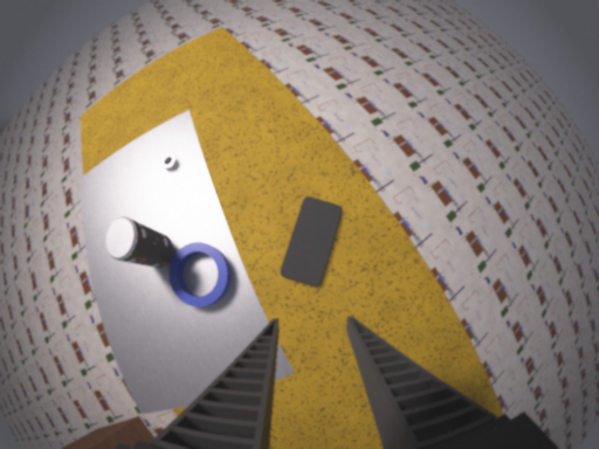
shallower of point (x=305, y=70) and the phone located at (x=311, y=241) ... The phone located at (x=311, y=241).
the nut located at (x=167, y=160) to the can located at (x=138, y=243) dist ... 23 centimetres.
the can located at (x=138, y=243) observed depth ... 29 centimetres.
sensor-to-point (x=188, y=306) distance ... 38 centimetres.
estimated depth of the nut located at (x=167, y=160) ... 44 centimetres.
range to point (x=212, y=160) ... 45 centimetres.
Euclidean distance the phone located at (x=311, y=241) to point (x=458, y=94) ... 202 centimetres.
